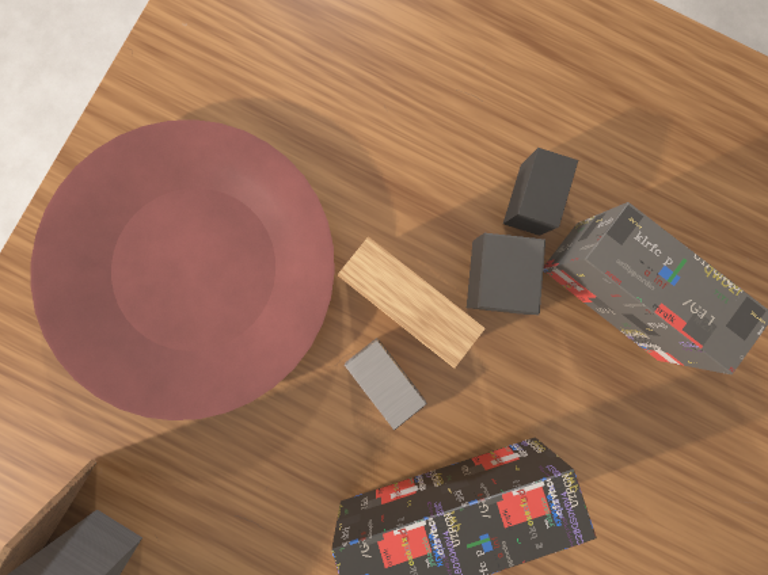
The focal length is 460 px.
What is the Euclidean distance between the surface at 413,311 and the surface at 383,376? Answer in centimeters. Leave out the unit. 7.0
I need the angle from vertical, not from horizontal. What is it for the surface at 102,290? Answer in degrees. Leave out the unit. 70
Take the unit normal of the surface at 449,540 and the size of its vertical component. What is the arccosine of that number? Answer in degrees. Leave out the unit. 0
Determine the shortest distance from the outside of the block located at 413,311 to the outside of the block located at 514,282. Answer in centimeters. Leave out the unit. 1.1
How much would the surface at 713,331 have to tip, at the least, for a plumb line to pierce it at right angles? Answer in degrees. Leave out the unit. 0
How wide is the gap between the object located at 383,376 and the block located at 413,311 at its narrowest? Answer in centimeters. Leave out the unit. 1.8
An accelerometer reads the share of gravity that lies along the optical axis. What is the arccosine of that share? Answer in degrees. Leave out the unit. 2
